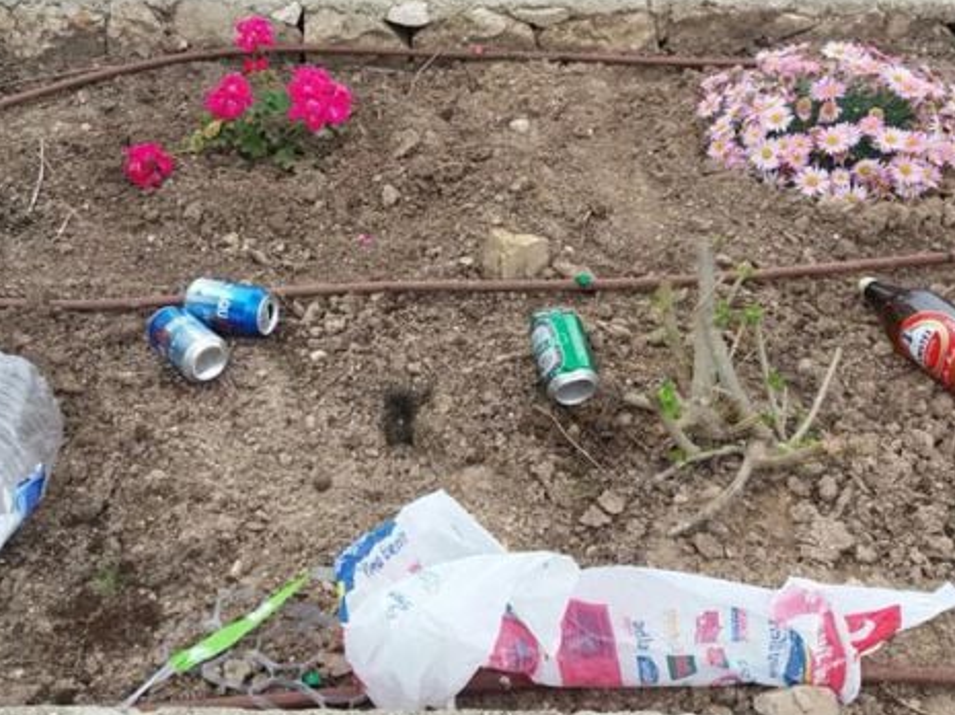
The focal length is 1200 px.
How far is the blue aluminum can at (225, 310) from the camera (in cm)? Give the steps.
Edges: (181, 301), (280, 314)
Actual size ~ 22.7 cm
Apparent size = sqrt((280 - 181)**2 + (314 - 301)**2) = 100 px
Distance = focal length * actual size / apparent size = 1200 * 22.7 / 100 = 272.4 cm
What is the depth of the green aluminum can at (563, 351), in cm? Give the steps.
Edges: (550, 307), (578, 405)
Actual size ~ 21.8 cm
Apparent size = sqrt((578 - 550)**2 + (405 - 307)**2) = 102 px
Distance = focal length * actual size / apparent size = 1200 * 21.8 / 102 = 256.5 cm
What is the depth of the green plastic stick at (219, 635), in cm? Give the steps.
Edges: (120, 703), (307, 584)
Actual size ~ 38.2 cm
Apparent size = sqrt((307 - 120)**2 + (703 - 584)**2) = 222 px
Distance = focal length * actual size / apparent size = 1200 * 38.2 / 222 = 206.5 cm
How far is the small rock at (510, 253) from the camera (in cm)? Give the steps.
Edges: (477, 257), (551, 257)
Actual size ~ 18.1 cm
Apparent size = 551 - 477 = 74 px
Distance = focal length * actual size / apparent size = 1200 * 18.1 / 74 = 293.5 cm
